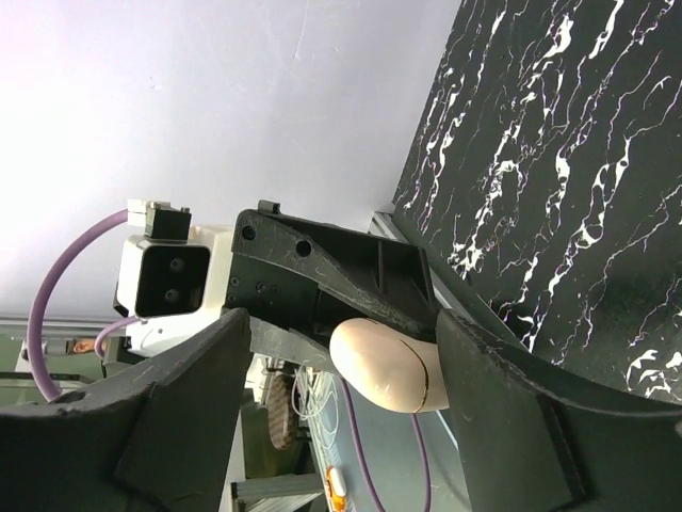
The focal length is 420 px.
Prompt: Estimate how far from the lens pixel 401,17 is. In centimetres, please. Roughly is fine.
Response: Along the camera's viewing axis, pixel 401,17 is 64 centimetres out.

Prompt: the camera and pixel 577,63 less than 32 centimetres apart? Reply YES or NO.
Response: NO

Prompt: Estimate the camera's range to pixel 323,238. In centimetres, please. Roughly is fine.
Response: The distance from the camera to pixel 323,238 is 22 centimetres.

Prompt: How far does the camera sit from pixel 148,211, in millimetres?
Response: Looking through the camera, pixel 148,211 is about 229 millimetres away.

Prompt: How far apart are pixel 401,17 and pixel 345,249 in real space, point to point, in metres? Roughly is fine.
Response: The distance of pixel 401,17 from pixel 345,249 is about 0.57 metres.

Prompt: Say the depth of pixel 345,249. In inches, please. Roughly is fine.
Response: Pixel 345,249 has a depth from the camera of 9 inches.

